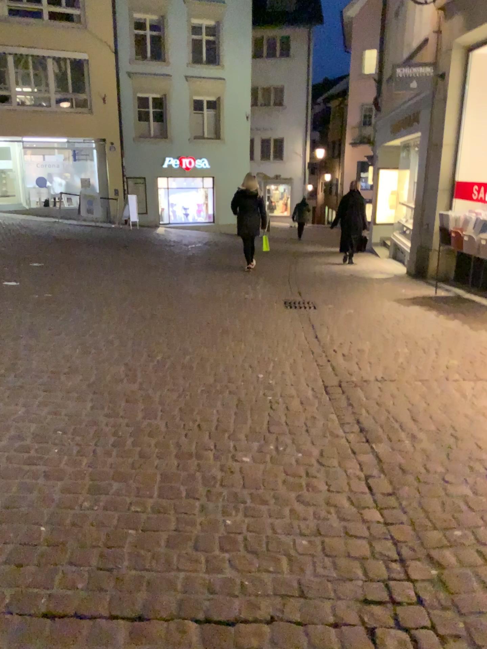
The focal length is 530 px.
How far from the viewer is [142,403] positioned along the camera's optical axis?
10.4ft

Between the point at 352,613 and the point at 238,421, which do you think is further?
the point at 238,421

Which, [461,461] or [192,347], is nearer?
[461,461]

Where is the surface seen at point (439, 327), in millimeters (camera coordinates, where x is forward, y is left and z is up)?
(4961, -1824, -90)

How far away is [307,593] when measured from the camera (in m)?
1.76

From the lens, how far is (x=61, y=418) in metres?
2.92

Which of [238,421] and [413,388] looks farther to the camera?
[413,388]

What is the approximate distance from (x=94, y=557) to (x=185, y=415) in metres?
1.21

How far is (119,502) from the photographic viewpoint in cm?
220

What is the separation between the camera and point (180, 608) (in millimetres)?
1671

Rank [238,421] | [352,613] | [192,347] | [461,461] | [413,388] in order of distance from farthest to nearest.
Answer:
[192,347] → [413,388] → [238,421] → [461,461] → [352,613]

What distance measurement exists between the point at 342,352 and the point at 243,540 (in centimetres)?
245

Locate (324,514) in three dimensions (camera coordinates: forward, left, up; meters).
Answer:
(2.20, -0.34, -0.81)

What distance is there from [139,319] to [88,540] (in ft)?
10.3

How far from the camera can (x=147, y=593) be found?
1.73 meters

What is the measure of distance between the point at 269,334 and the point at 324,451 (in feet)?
6.82

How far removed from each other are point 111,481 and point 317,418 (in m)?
1.26

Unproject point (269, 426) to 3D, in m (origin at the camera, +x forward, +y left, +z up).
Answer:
(2.97, -0.15, -0.60)

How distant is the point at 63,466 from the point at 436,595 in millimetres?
1624

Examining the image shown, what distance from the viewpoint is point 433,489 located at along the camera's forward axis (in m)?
2.40

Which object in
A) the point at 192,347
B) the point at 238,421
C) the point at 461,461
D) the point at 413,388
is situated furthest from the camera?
the point at 192,347

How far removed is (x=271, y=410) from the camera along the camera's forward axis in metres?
3.16

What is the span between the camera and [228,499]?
2266 mm
